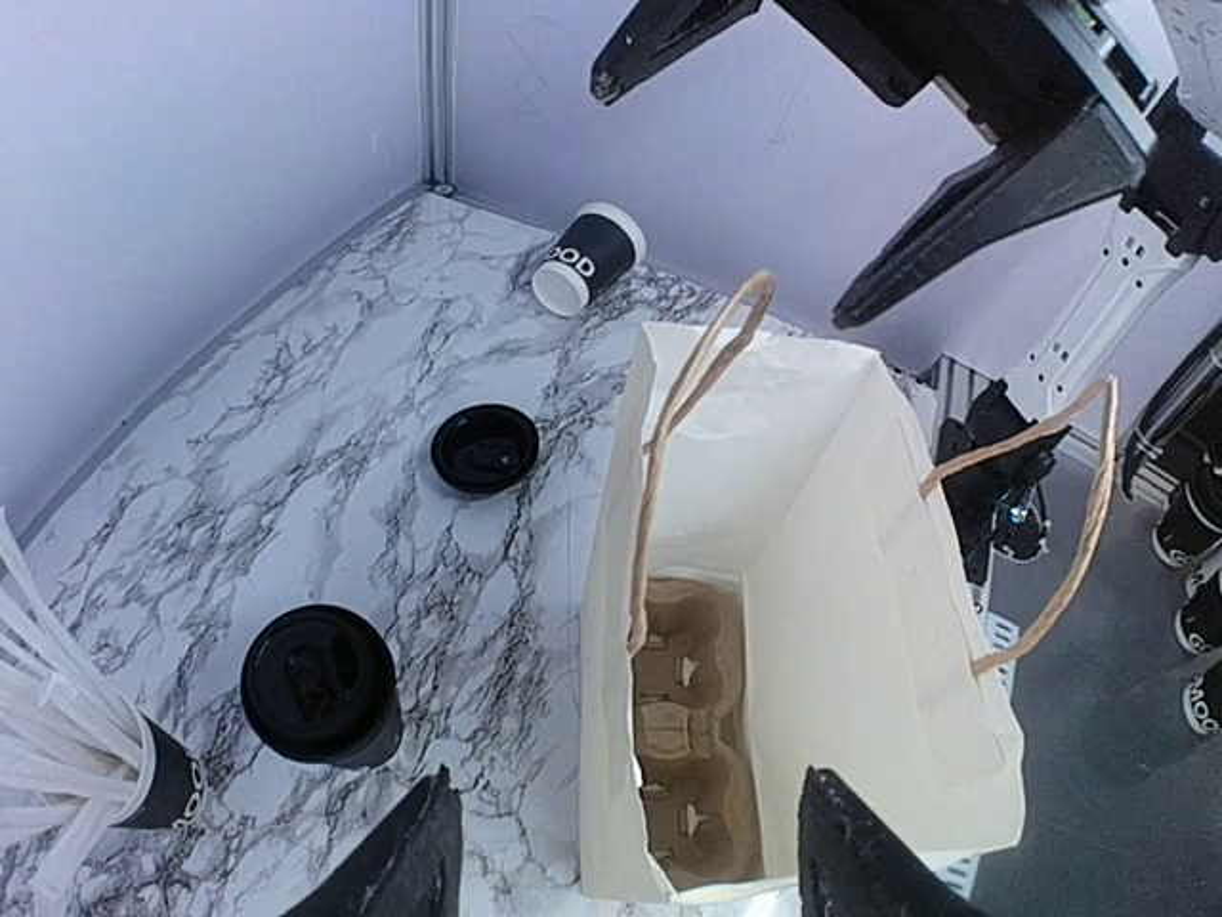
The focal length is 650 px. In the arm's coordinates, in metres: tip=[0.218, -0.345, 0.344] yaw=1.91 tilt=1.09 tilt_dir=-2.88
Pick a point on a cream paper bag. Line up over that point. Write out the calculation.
Cream paper bag: at (795, 469)
Where the gripper would land: (553, 872)
Error right in the image ≈ 0.113 m
Error up in the image ≈ 0.191 m
Image right, in the arm's axes = (cos(yaw), sin(yaw)) = (cos(1.91), sin(1.91)) = (-0.333, 0.943)
Image up, in the arm's axes = (-sin(yaw), cos(yaw)) = (-0.943, -0.333)
Move = error right × image right + error up × image up = 0.113 × (-0.333, 0.943) + 0.191 × (-0.943, -0.333) = (-0.218, 0.043) m
Goal = tip + move = (0.218, -0.345) + (-0.218, 0.043) = (0.000, -0.302) m
Distance to move = √((-0.218)² + 0.043²) = 0.222 m
Lined up to begin with (within 0.02 m)? 0.222 ≥ 0.02, so no
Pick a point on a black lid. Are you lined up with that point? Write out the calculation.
Black lid: at (319, 667)
Where the gripper would land: (553, 872)
Error right in the image ≈ -0.130 m
Error up in the image ≈ 0.087 m
Image right, in the arm's axes = (cos(yaw), sin(yaw)) = (cos(1.91), sin(1.91)) = (-0.333, 0.943)
Image up, in the arm's axes = (-sin(yaw), cos(yaw)) = (-0.943, -0.333)
Move = error right × image right + error up × image up = -0.130 × (-0.333, 0.943) + 0.087 × (-0.943, -0.333) = (-0.039, -0.152) m
Goal = tip + move = (0.218, -0.345) + (-0.039, -0.152) = (0.179, -0.497) m
Distance to move = √((-0.039)² + (-0.152)²) = 0.157 m
Lined up (within 0.02 m)? 0.157 ≥ 0.02, so no
